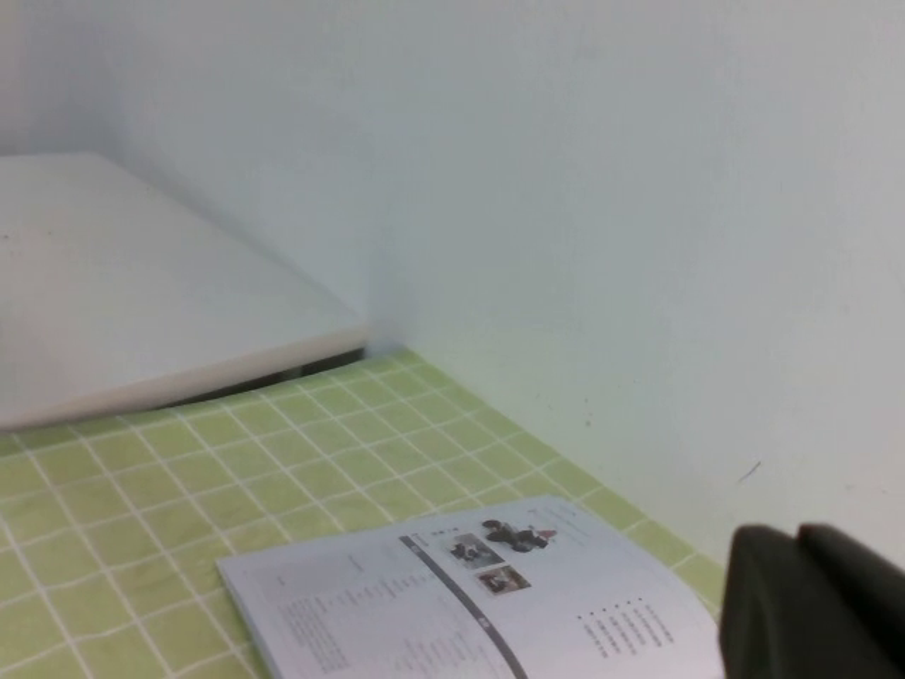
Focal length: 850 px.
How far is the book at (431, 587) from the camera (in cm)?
57.8
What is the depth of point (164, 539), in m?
0.600
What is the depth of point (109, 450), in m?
0.675
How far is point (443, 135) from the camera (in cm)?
81.2
